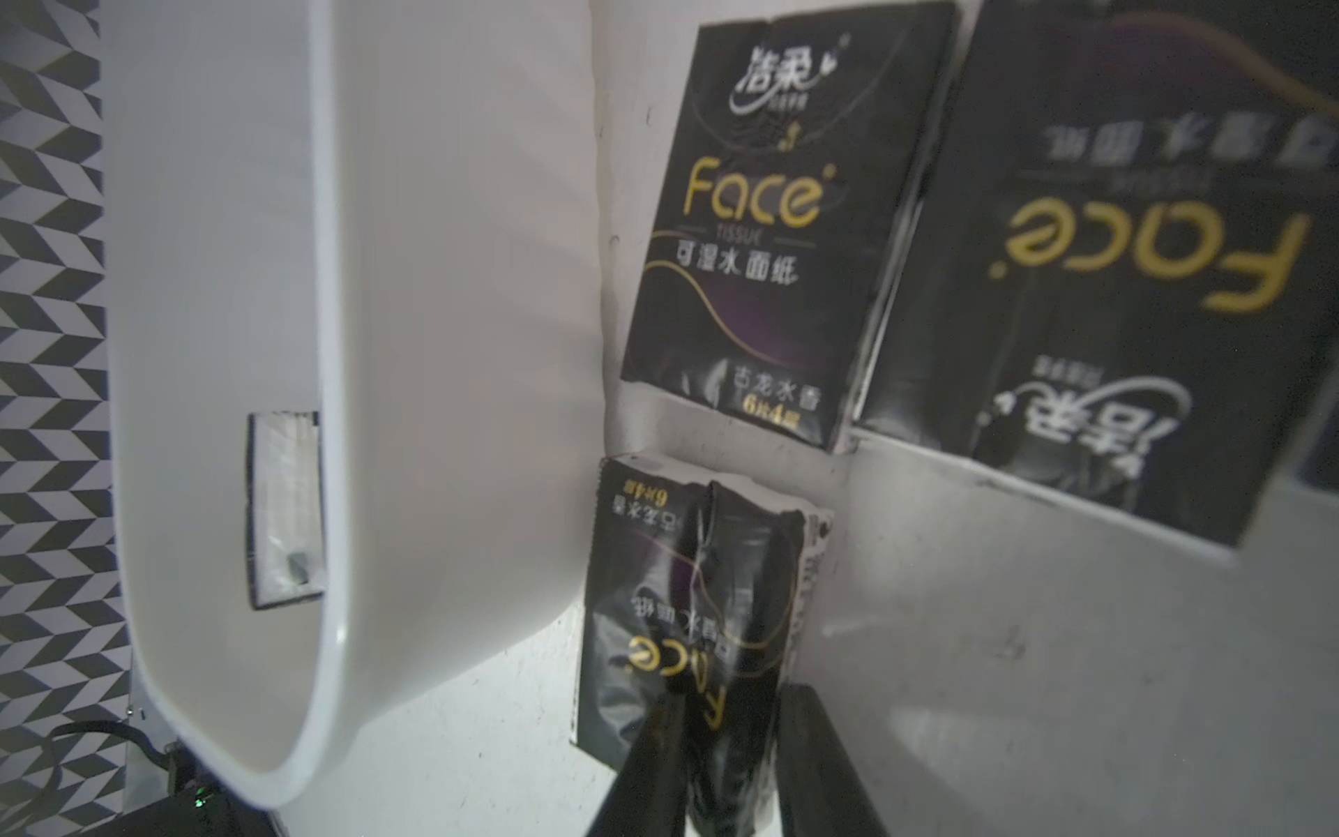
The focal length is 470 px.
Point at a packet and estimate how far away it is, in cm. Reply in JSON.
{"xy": [708, 547], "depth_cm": 8.0}
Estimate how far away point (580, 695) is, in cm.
9.4
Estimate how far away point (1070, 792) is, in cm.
7.5
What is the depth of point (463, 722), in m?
0.16
